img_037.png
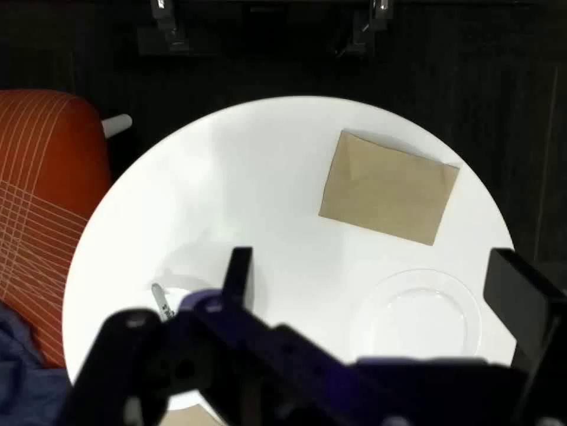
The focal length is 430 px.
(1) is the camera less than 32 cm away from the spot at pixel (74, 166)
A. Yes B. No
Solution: B
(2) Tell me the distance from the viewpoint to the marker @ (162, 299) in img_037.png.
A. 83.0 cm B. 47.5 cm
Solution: B
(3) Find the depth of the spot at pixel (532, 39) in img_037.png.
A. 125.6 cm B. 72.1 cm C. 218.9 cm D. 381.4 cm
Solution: A
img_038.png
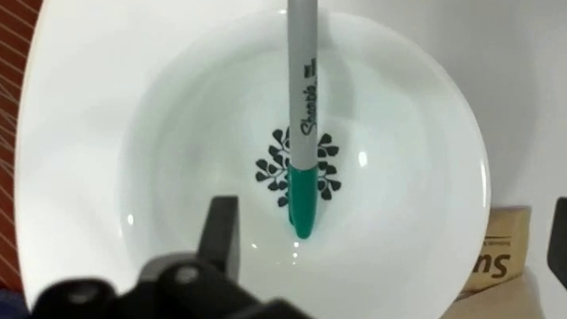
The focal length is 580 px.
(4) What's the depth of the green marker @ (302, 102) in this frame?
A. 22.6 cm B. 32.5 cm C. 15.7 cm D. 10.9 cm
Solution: A
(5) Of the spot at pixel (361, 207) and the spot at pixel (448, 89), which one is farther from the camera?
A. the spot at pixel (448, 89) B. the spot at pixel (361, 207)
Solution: B
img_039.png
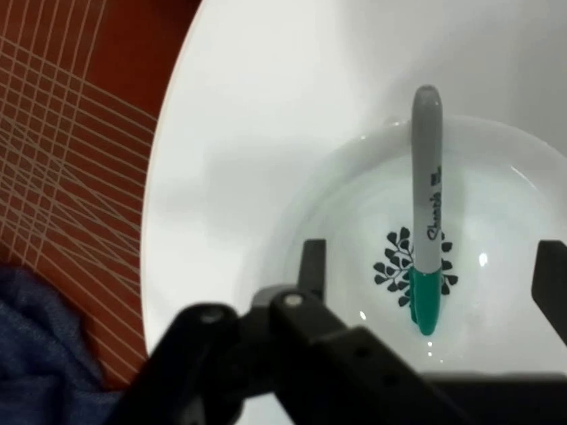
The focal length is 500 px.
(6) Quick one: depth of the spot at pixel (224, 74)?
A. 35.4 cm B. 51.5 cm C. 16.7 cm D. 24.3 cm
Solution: D
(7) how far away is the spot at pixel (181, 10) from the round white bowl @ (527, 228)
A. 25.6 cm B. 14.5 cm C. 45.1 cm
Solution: C
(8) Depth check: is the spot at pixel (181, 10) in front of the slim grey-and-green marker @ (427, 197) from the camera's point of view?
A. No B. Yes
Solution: A
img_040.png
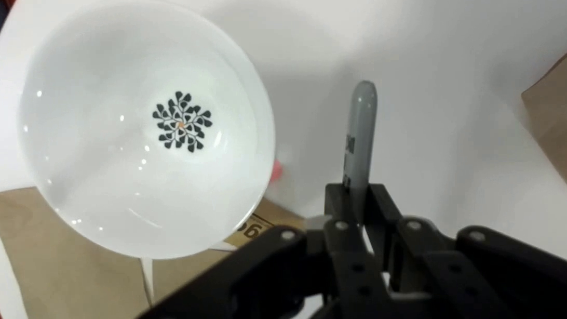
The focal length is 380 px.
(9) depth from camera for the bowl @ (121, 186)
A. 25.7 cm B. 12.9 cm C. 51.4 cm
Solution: A
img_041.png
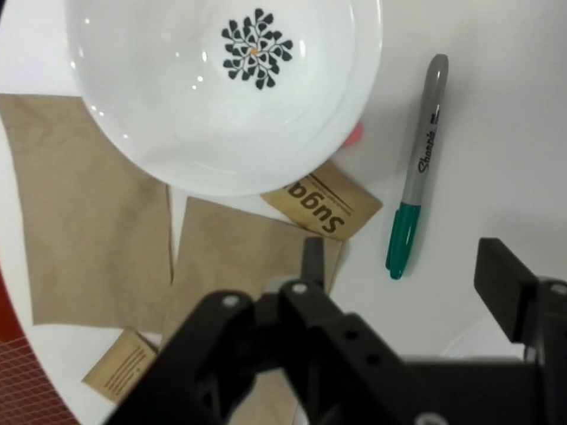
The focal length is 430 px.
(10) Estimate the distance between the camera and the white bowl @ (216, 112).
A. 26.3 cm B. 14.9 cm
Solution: A
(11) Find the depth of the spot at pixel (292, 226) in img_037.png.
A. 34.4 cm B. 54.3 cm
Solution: B
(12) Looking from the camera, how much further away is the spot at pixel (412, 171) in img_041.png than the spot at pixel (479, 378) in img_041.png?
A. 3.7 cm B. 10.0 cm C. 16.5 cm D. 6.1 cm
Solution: C
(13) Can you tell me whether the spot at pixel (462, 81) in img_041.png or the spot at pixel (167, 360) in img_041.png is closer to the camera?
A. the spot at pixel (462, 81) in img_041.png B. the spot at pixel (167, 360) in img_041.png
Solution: B
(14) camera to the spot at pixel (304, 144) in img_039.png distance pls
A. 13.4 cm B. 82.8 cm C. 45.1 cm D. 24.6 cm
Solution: D
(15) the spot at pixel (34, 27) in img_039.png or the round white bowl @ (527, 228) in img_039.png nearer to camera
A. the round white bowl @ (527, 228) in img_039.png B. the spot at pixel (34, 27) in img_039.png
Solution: A
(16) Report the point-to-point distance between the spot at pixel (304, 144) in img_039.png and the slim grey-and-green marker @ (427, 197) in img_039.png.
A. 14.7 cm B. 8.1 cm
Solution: B
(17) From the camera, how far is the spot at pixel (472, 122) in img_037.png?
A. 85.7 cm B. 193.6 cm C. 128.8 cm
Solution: C
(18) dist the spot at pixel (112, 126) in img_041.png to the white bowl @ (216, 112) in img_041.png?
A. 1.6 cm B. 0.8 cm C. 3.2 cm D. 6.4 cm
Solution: D
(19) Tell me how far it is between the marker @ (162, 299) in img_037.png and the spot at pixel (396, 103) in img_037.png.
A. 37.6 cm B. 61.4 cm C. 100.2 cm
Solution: C
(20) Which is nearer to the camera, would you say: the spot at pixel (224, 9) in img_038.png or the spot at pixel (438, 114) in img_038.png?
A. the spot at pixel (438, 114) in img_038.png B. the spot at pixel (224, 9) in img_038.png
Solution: A
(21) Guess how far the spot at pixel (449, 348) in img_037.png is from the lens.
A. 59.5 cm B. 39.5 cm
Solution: A
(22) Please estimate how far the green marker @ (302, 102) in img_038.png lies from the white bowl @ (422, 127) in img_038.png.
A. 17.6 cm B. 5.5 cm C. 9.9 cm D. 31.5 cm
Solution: B
